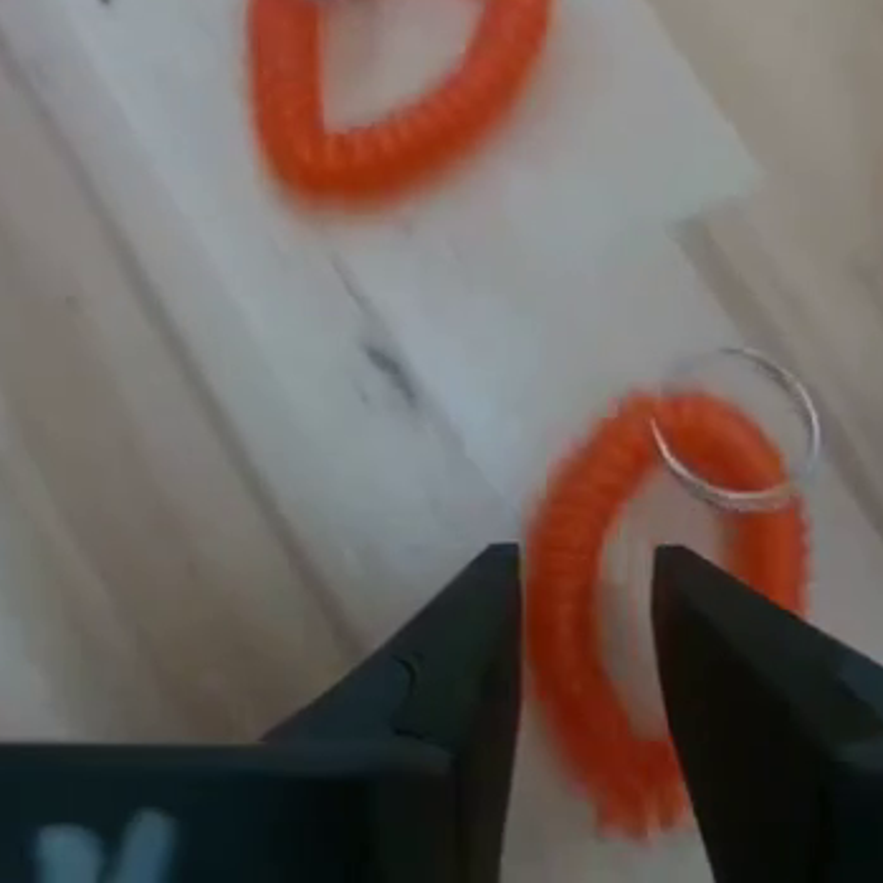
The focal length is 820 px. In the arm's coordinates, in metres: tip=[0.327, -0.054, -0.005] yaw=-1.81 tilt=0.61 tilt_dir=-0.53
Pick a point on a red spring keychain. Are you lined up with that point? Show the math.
Red spring keychain: pixel (568, 580)
Going straight down, the gripper lands at: (589, 573)
Error right in the image ≈ -0.003 m
Error up in the image ≈ -0.002 m
Image right, in the arm's axes = (cos(yaw), sin(yaw)) = (cos(-1.81), sin(-1.81)) = (-0.237, -0.972)
Image up, in the arm's axes = (-sin(yaw), cos(yaw)) = (0.972, -0.237)
Move = error right × image right + error up × image up = -0.003 × (-0.237, -0.972) + (-0.002) × (0.972, -0.237) = (-0.001, 0.003) m
Target = tip + move = (0.327, -0.054) + (-0.001, 0.003) = (0.326, -0.051) m
Distance to move = √((-0.001)² + 0.003²) = 0.003 m
Lined up (within 0.02 m)? 0.003 < 0.02, so yes
